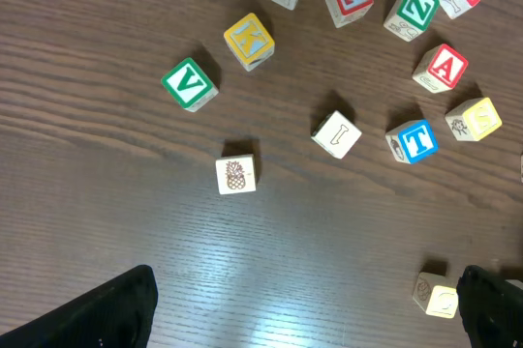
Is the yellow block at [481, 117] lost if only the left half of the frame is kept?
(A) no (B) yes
B
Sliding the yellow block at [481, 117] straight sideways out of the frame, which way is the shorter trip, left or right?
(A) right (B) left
A
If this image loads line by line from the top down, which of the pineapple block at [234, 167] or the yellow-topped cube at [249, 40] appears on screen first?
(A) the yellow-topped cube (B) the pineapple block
A
